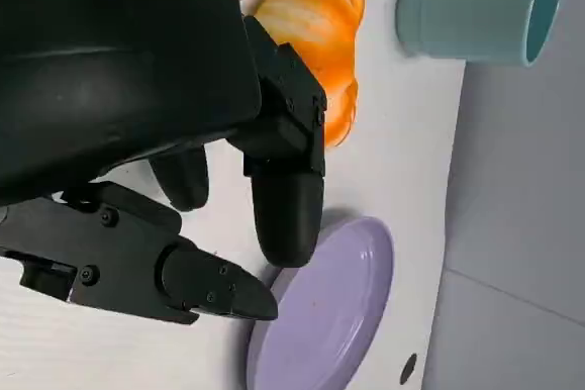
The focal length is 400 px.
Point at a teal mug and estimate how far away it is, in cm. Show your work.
Location: (474, 18)
Edge pixels: (395, 21), (553, 21)
Apparent span = 553 - 395 = 158 px
Real span: about 11.0 cm
Distance from the camera = focal length * real span / apparent span = 400 * 11.0 / 158 = 27.8 cm
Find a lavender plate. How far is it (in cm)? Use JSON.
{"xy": [327, 325], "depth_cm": 37.4}
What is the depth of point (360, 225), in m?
0.339
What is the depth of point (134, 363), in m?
0.222
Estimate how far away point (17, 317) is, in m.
0.167
